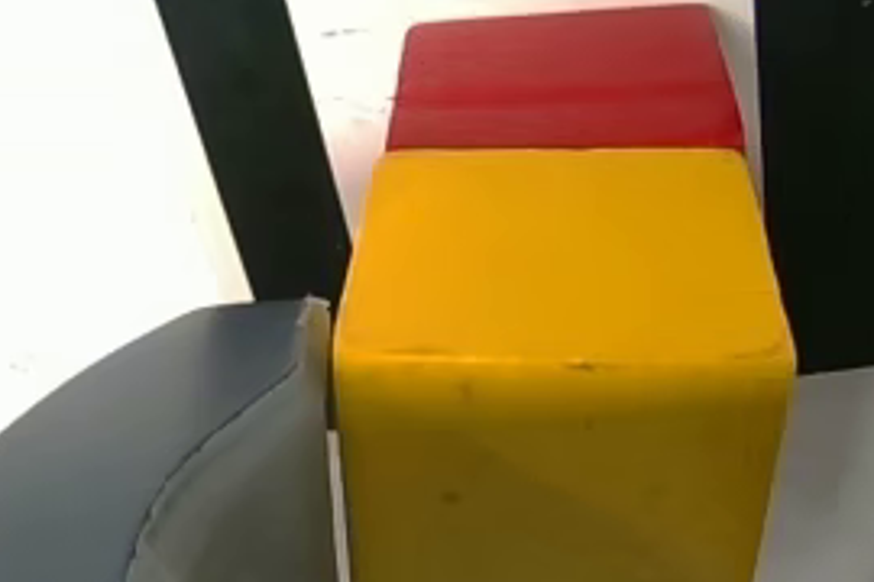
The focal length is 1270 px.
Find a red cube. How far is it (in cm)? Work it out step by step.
Position in the image: (561, 79)
Edges: (399, 77), (729, 77)
Size in the image = 729 − 399 = 330 px
True size ≈ 4.0 cm
Depth = focal length × true size / size in the image = 1270 × 4.0 / 330 = 15.4 cm
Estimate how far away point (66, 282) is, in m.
0.21
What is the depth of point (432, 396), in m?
0.11
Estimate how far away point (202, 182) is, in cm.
19.3
